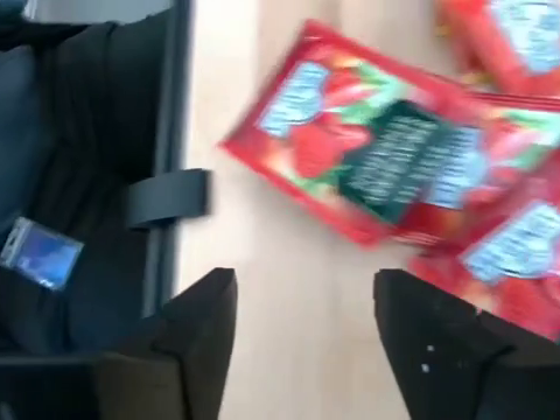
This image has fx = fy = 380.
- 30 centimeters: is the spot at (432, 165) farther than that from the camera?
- no
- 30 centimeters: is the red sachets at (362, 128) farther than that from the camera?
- no
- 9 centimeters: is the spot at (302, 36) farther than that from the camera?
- yes
